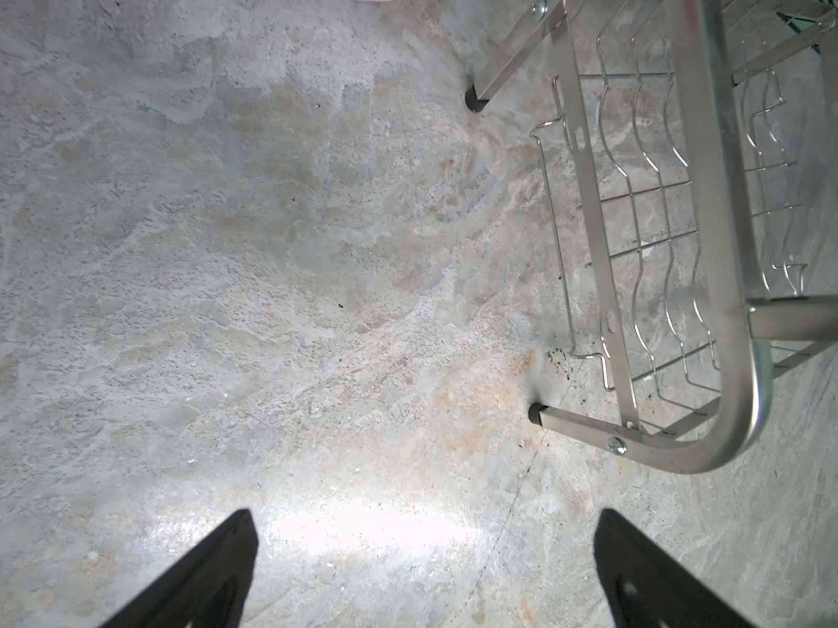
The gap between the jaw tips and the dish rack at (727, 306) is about 13.1 cm.
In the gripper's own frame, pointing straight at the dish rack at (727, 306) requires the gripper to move up.
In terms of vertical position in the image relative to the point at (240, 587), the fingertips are further up.
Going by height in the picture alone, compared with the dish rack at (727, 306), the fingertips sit lower.
